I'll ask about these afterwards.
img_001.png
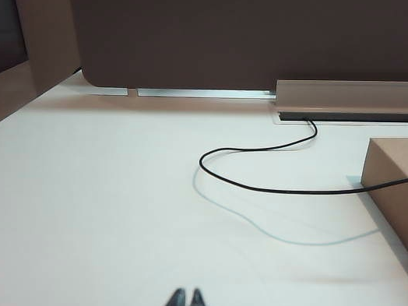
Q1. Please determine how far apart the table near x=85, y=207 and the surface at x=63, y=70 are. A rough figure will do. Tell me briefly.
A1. Straight line: 197 centimetres.

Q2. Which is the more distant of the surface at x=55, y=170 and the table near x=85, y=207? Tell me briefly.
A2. My answer is the surface at x=55, y=170.

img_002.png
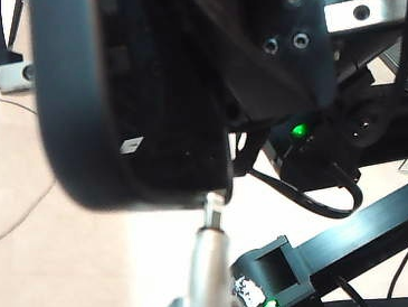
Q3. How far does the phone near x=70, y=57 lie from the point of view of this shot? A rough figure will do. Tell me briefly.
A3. It's 7 centimetres away.

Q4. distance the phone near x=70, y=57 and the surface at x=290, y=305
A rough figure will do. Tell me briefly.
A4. Around 37 centimetres.

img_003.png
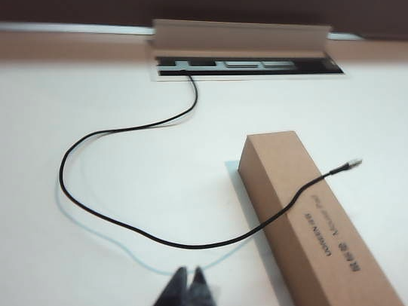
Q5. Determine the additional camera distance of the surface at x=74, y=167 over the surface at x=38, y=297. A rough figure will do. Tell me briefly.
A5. 11 centimetres.

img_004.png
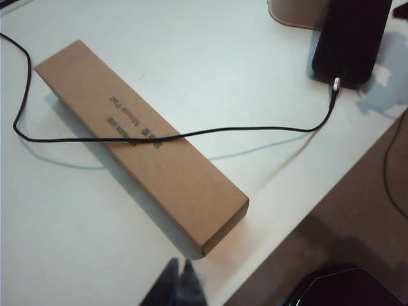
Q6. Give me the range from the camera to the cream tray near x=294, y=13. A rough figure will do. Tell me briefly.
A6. It's roughly 45 centimetres from the lens.

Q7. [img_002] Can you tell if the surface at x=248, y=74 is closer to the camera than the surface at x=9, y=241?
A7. yep

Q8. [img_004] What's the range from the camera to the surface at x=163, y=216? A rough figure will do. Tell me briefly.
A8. Estimated at 34 centimetres.

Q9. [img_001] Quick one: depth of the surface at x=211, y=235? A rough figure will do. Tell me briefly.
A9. 37 centimetres from the camera.

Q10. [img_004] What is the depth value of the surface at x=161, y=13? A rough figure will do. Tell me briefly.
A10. 48 centimetres, roughly.

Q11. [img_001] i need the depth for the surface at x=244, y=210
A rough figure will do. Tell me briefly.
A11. About 41 centimetres from the camera.

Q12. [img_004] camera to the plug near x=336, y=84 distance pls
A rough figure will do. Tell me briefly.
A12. The plug near x=336, y=84 sits about 40 centimetres away.

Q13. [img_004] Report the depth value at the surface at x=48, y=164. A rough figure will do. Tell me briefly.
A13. The camera is 36 centimetres from the surface at x=48, y=164.

